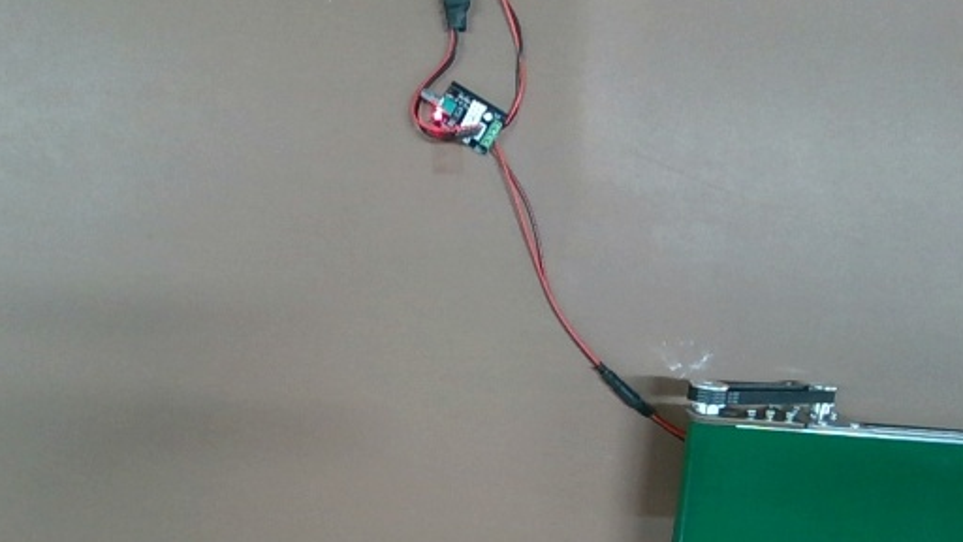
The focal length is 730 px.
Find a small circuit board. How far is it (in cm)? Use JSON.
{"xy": [463, 111], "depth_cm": 54.1}
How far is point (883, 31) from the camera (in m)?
0.55
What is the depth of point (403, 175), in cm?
55.7
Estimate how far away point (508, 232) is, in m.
0.56
